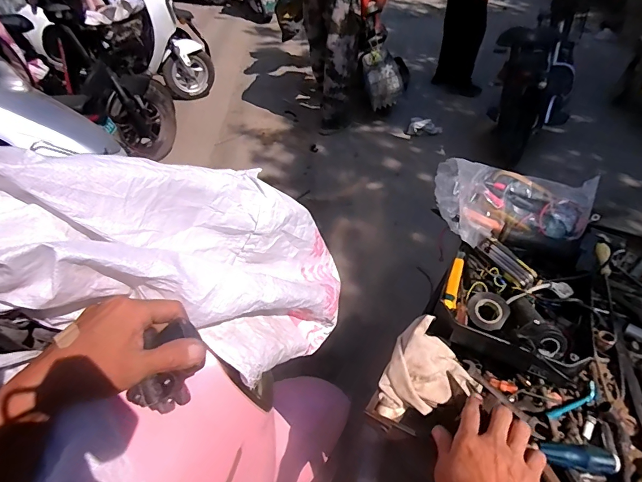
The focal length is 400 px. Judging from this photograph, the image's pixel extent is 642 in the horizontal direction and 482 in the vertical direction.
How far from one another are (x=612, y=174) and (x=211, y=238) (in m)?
2.329

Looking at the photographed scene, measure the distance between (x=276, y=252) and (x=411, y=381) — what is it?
10.00 inches

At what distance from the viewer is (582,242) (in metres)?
0.675

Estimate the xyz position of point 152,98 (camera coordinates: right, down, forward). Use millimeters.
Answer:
(-907, -765, 2139)

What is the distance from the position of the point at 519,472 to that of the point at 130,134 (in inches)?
86.84

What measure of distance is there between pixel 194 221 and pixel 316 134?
2.146 metres

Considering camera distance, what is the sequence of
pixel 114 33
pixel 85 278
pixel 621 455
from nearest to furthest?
pixel 85 278, pixel 621 455, pixel 114 33

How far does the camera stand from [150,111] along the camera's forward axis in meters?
2.171

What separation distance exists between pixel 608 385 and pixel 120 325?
66.6cm

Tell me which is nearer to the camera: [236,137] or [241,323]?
[241,323]

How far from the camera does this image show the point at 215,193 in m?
0.451

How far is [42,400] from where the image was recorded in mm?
313

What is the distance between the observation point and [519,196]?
726 mm

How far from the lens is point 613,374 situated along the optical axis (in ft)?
2.054

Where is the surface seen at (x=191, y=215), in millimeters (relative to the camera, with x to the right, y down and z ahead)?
(-148, -29, 455)

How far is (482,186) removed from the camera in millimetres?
735

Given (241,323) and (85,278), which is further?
(241,323)

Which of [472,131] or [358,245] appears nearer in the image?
[358,245]

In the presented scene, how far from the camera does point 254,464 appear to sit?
0.573 meters

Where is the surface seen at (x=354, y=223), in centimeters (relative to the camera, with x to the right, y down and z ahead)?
(15.5, -8.5, 192.7)

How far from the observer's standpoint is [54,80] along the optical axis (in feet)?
7.260

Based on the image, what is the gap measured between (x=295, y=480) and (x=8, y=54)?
157.5 cm

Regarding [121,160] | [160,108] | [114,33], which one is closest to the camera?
[121,160]
